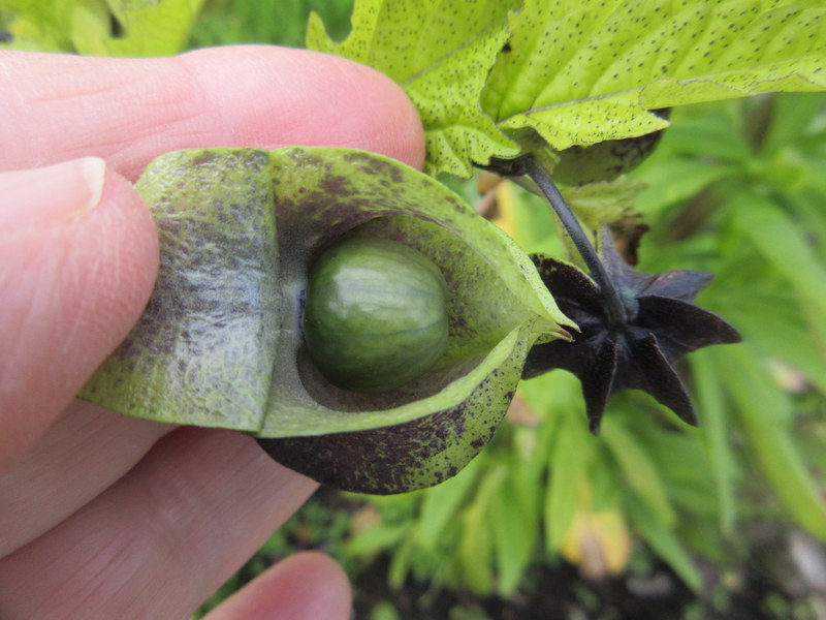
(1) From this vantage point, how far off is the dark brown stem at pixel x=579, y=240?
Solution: approx. 7.2cm
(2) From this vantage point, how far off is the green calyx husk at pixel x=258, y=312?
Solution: approx. 7.6cm
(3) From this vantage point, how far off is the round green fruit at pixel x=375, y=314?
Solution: approx. 7.6cm
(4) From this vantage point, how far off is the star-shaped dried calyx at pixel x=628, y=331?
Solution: approx. 7.5cm
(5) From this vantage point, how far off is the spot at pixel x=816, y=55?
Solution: approx. 6.6cm
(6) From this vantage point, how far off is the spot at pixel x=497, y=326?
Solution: approx. 7.7cm
